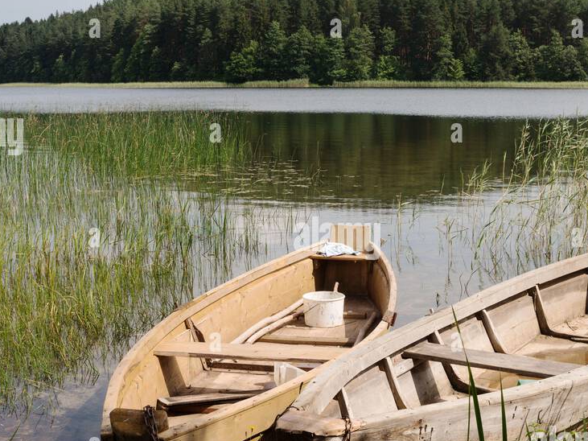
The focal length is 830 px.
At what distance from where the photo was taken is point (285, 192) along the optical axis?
14.5 meters

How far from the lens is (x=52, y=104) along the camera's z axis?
3178 centimetres

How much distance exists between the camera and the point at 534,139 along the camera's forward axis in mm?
23148

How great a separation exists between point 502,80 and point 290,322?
2653 inches

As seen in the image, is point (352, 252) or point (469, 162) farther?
point (469, 162)

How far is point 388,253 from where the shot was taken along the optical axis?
1076 centimetres

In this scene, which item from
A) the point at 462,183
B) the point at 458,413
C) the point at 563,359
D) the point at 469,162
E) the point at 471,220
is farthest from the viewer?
the point at 469,162

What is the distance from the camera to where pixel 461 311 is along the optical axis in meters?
5.39

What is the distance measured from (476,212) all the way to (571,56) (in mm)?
60705

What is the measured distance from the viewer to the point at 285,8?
71.6 metres

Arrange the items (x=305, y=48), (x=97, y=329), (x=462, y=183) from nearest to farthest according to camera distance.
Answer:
1. (x=97, y=329)
2. (x=462, y=183)
3. (x=305, y=48)

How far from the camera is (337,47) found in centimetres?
6791

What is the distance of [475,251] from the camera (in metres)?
10.4

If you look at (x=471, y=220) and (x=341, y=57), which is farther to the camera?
(x=341, y=57)

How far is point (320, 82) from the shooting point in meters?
69.1

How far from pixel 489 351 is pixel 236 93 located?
48.4 meters

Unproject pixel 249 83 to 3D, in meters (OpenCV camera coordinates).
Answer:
(-3.56, -11.13, 68.98)

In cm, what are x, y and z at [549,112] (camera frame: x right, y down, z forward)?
(1042, -441, 3375)

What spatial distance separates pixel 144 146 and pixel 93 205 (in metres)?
3.25

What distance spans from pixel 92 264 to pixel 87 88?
58038 mm

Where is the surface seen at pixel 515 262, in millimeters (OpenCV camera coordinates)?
(2683, 509, 9956)

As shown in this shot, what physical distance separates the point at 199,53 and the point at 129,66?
6.01 m

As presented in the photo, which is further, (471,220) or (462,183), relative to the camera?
(462,183)
